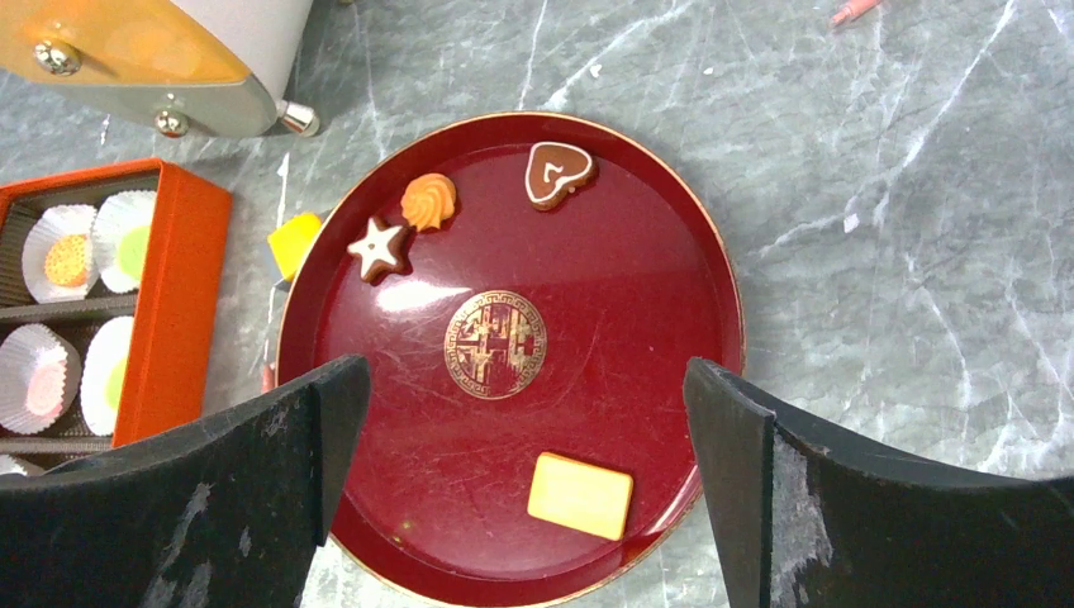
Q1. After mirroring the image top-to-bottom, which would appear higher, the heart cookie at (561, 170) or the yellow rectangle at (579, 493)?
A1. the yellow rectangle

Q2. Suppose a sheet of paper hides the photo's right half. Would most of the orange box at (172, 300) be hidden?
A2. no

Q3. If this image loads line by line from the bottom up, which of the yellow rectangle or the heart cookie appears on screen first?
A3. the yellow rectangle

